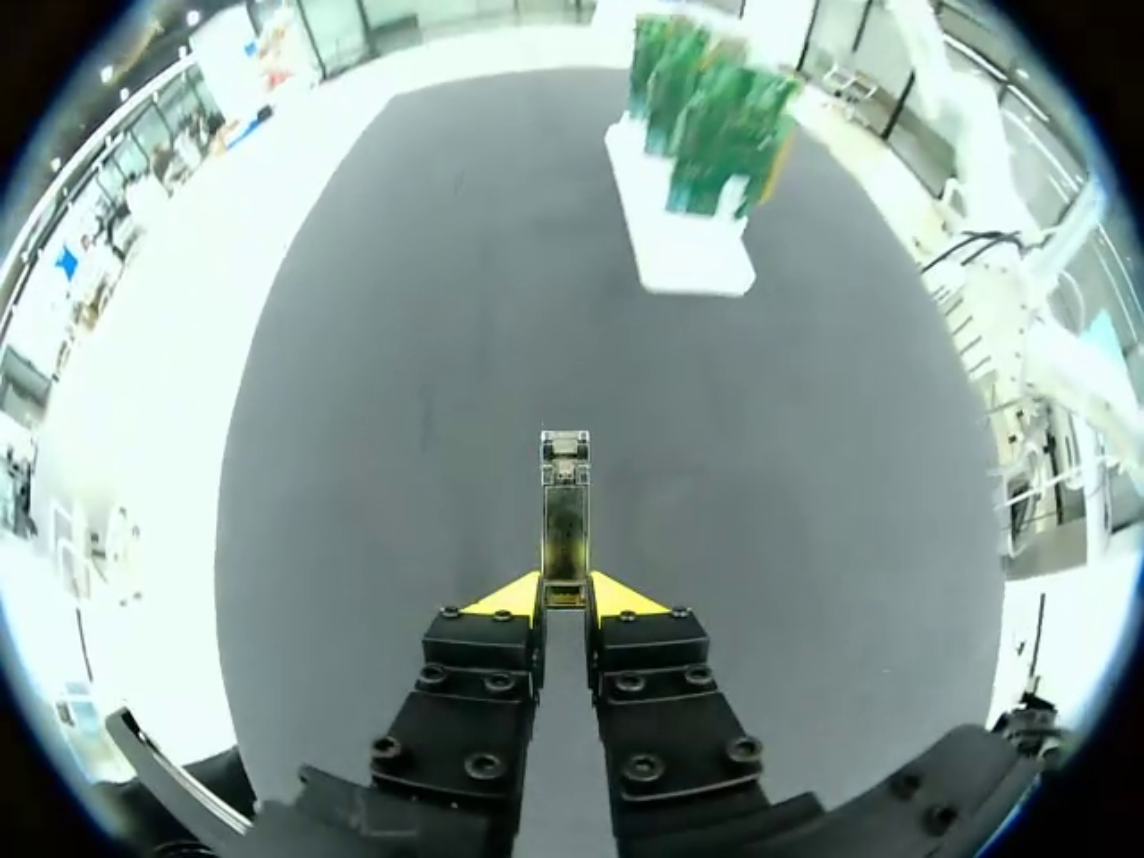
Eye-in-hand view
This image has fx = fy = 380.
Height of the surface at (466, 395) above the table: 0.0 inches
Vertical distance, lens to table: 7.5 inches
